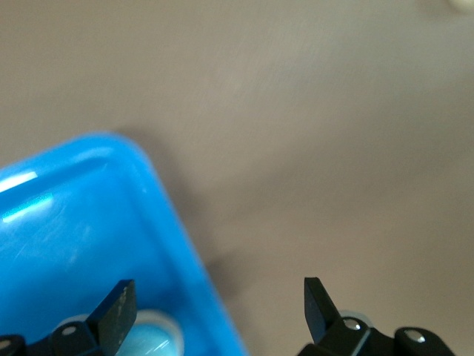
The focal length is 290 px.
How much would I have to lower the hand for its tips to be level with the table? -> 92 millimetres
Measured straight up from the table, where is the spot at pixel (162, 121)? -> 0 millimetres
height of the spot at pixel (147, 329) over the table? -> 29 millimetres
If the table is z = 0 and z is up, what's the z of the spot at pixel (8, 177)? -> 40 millimetres
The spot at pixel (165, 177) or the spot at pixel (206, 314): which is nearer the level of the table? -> the spot at pixel (165, 177)
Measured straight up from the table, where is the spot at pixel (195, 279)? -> 31 millimetres
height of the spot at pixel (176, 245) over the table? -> 31 millimetres
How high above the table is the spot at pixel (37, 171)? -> 37 millimetres
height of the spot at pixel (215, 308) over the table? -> 31 millimetres
